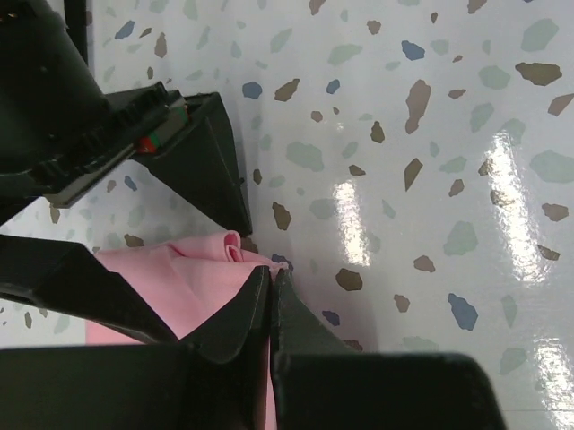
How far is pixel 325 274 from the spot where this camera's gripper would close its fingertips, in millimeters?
64

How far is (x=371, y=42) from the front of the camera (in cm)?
21.0

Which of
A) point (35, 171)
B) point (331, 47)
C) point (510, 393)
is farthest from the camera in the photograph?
point (331, 47)

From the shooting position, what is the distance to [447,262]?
18.3cm

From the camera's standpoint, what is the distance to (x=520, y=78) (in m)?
0.180

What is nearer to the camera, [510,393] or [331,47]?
[510,393]

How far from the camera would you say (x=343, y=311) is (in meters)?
0.200

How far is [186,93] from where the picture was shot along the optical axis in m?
0.256

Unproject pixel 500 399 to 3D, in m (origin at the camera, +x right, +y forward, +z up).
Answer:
(0.101, 0.169, -0.089)

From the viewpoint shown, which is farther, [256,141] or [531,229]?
[256,141]

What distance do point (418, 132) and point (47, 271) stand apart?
0.602ft

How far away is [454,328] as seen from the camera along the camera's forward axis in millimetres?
179

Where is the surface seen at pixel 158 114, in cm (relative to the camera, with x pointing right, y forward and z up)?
(-5.9, 15.3, 4.6)

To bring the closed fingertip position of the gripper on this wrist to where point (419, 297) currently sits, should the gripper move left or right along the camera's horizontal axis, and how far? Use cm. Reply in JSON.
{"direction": "right", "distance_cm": 7.6}

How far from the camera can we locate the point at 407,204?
19.4 centimetres

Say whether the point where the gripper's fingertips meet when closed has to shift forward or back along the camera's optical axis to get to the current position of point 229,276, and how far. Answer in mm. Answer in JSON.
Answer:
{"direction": "forward", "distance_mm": 56}

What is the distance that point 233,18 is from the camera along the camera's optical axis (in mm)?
248

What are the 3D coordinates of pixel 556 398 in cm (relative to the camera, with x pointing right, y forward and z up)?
(12.3, 16.1, -8.4)

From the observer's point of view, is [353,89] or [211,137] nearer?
[211,137]

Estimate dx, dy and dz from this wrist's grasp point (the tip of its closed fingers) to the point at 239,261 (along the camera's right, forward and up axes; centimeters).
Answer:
(-2.4, 6.2, -0.2)

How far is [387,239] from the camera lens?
19.5 centimetres

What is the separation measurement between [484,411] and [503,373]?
0.174 m

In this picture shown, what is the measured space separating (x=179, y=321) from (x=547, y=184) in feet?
0.712

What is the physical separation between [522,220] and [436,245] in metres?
0.043

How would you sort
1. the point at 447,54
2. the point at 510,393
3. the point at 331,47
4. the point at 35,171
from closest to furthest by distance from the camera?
1. the point at 35,171
2. the point at 510,393
3. the point at 447,54
4. the point at 331,47

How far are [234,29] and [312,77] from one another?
75 millimetres

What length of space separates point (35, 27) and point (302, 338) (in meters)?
0.141
